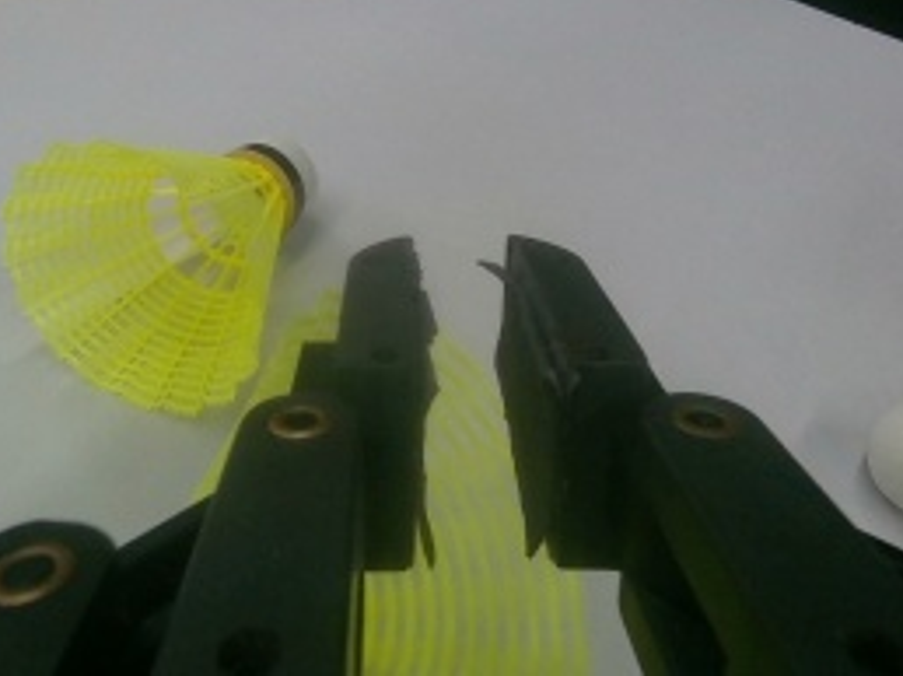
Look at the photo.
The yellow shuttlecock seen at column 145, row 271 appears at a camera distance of 18.6 cm.
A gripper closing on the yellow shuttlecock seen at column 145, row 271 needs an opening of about 5.8 cm.
